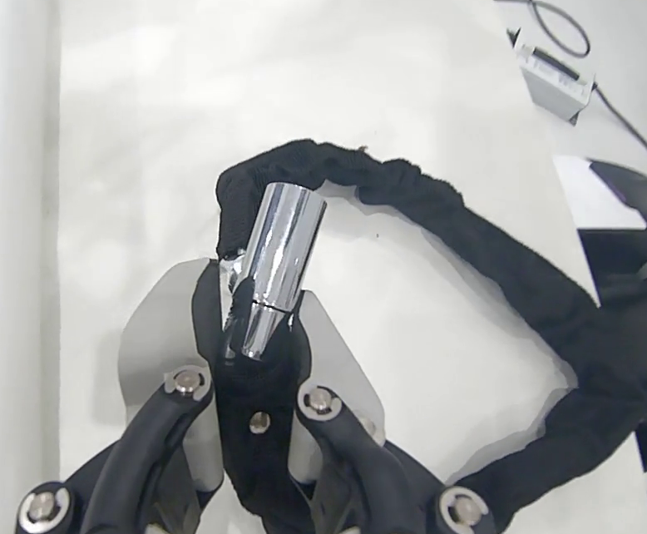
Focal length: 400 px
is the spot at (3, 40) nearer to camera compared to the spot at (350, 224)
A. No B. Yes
B
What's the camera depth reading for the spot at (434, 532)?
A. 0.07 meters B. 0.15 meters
A
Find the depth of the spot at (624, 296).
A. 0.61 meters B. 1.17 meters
A
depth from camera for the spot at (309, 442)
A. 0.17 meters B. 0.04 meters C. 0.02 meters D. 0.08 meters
D
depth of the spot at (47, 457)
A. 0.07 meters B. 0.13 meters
B
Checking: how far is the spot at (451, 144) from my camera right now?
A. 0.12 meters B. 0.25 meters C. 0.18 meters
B
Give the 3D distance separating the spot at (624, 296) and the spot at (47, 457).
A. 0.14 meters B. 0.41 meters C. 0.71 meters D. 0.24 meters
C
